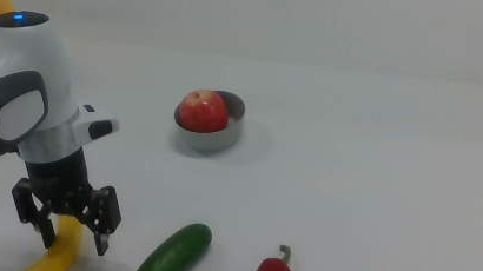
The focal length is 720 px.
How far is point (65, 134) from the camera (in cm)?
86.2
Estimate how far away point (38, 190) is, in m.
0.903
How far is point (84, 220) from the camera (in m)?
0.933
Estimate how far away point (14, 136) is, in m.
0.776
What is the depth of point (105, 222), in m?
0.928
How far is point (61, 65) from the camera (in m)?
0.838
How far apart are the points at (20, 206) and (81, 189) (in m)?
0.106
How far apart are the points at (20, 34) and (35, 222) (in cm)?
30.3
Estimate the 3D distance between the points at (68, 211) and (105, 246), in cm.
7.5
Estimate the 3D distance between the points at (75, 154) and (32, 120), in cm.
11.8
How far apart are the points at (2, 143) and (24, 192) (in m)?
0.210
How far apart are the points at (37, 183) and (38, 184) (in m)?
0.002
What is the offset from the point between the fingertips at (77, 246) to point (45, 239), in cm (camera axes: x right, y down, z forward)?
-4.4, -1.0, -0.2
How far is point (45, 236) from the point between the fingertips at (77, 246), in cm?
4.6
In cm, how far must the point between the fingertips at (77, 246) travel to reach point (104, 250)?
4.7
